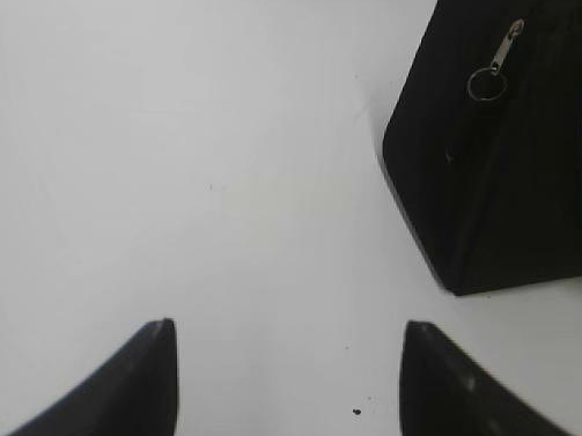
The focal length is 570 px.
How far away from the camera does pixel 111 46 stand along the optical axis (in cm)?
60.3

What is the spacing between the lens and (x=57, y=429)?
77mm

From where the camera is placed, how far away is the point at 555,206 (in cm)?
37.4

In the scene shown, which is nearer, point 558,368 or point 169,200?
point 558,368

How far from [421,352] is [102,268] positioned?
1.152ft

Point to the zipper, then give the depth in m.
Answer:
(498, 61), 0.342 m

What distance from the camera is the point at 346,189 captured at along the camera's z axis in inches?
18.92

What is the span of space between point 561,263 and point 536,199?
70mm

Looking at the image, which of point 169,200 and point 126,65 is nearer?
point 169,200

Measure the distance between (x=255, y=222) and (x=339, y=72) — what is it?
22.1 centimetres

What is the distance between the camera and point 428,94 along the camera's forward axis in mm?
417

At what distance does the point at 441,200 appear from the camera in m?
0.410

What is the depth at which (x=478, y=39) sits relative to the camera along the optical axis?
14.03 inches

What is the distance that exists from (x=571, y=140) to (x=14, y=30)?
1.850ft

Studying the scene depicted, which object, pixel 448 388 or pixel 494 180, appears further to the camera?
pixel 494 180

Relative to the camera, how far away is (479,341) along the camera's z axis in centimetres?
39.0

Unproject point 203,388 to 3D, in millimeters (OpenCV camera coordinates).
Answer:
(-56, 107, 360)

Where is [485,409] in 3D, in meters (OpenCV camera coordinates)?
(0.028, 0.028, 0.085)
